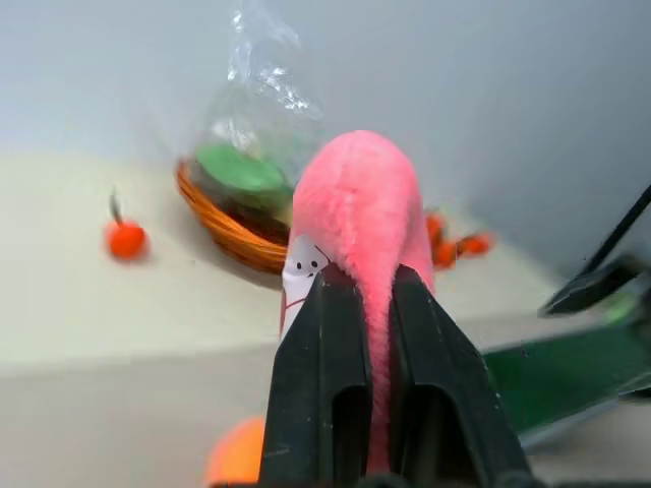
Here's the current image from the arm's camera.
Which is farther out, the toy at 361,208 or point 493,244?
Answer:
point 493,244
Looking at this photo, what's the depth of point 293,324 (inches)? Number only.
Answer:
2.7
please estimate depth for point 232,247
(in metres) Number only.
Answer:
0.466
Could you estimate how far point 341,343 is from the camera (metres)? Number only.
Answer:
0.065
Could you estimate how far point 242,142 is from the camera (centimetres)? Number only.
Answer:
43.4
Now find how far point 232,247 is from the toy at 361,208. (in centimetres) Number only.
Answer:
39.8
